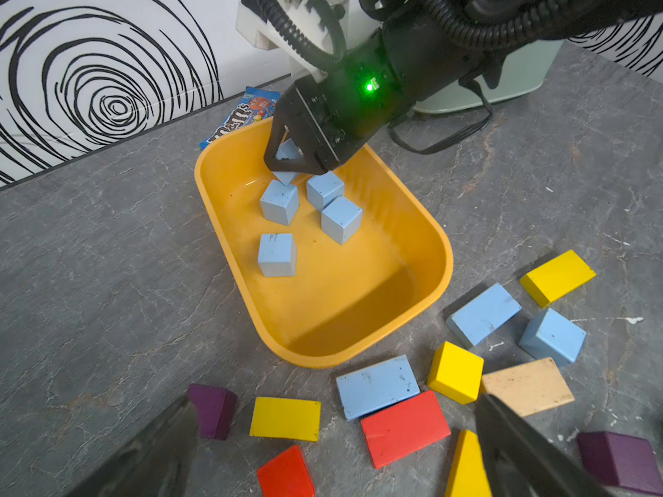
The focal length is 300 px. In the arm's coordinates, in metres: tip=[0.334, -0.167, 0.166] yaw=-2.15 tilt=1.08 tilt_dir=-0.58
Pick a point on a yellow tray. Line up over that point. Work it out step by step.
Yellow tray: at (350, 299)
Spot straight below the gripper: (334, 432)
Offset right in the picture ≈ 0.015 m
Offset up in the picture ≈ 0.099 m
Picture right, in the arm's axes = (cos(yaw), sin(yaw)) = (cos(-2.15), sin(-2.15)) = (-0.547, -0.837)
Picture up, in the arm's axes = (-sin(yaw), cos(yaw)) = (0.837, -0.547)
Move = offset right * picture right + offset up * picture up = 0.015 * (-0.547, -0.837) + 0.099 * (0.837, -0.547) = (0.075, -0.067) m
Target = tip + move = (0.334, -0.167) + (0.075, -0.067) = (0.409, -0.234) m
Distance to move = sqrt(0.075^2 + (-0.067)^2) = 0.101 m
Lined up already (within 0.02 m)? 0.101 >= 0.02, so no
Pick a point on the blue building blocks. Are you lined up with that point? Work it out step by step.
Blue building blocks: at (278, 254)
Spot straight below the gripper: (334, 432)
Offset right in the picture ≈ -0.051 m
Offset up in the picture ≈ 0.127 m
Picture right, in the arm's axes = (cos(yaw), sin(yaw)) = (cos(-2.15), sin(-2.15)) = (-0.547, -0.837)
Picture up, in the arm's axes = (-sin(yaw), cos(yaw)) = (0.837, -0.547)
Move = offset right * picture right + offset up * picture up = -0.051 * (-0.547, -0.837) + 0.127 * (0.837, -0.547) = (0.134, -0.027) m
Target = tip + move = (0.334, -0.167) + (0.134, -0.027) = (0.468, -0.194) m
Distance to move = sqrt(0.134^2 + (-0.027)^2) = 0.137 m
Lined up (within 0.02 m)? 0.137 >= 0.02, so no
